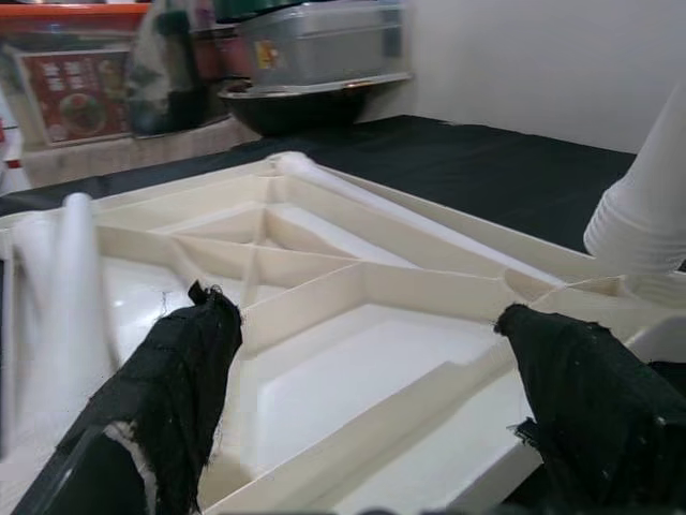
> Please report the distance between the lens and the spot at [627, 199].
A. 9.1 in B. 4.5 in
A
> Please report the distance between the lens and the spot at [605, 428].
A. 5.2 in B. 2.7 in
B
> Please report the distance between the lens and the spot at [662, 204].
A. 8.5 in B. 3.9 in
A
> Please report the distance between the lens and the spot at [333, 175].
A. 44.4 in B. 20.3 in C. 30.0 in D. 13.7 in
B
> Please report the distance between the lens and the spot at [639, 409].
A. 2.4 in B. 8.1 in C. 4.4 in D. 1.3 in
A
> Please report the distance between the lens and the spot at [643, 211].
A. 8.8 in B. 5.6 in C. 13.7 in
A
